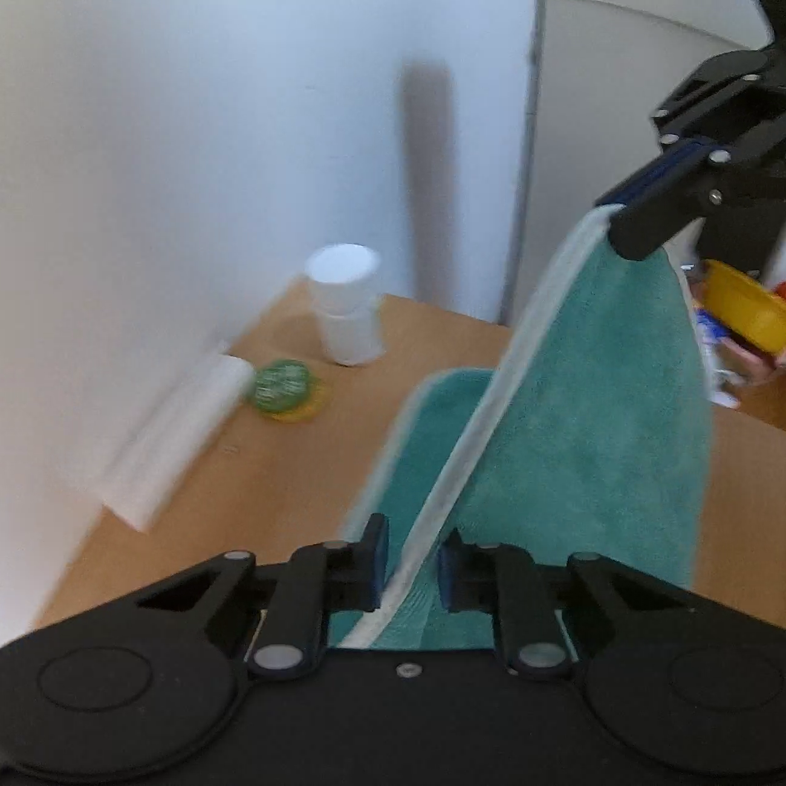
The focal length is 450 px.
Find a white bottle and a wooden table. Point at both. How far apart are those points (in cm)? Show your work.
White bottle: pixel (346, 308), depth ≈ 23.1 cm
Wooden table: pixel (290, 483), depth ≈ 22.8 cm
Difference across the image ≈ 9.7 cm
Depth difference = 23.1 − 22.8 = 0.3 cm
Distance = √(difference across the image² + depth difference²) = √(9.7² + 0.3²) = 9.7 cm
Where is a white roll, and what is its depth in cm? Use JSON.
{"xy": [170, 436], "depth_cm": 22.7}
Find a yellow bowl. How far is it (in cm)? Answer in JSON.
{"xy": [751, 308], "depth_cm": 84.6}
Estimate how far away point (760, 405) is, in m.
1.014
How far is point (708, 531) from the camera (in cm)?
21.0
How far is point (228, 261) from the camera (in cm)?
26.0
